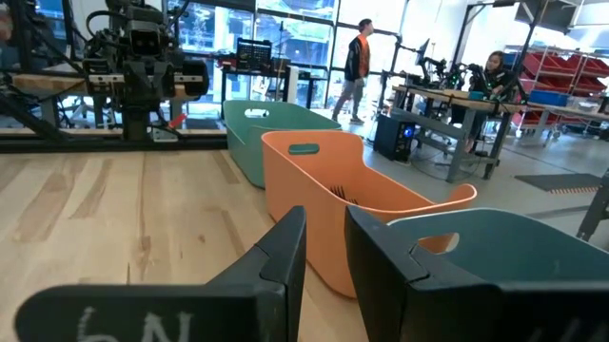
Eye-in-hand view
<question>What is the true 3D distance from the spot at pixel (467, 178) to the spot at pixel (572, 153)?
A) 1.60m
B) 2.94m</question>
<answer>B</answer>
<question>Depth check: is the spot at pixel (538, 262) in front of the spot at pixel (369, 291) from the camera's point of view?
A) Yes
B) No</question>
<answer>B</answer>
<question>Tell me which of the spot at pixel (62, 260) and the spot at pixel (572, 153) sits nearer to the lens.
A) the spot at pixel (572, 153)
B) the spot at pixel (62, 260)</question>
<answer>B</answer>
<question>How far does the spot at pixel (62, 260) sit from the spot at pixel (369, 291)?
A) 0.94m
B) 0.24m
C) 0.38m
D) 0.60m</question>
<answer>C</answer>
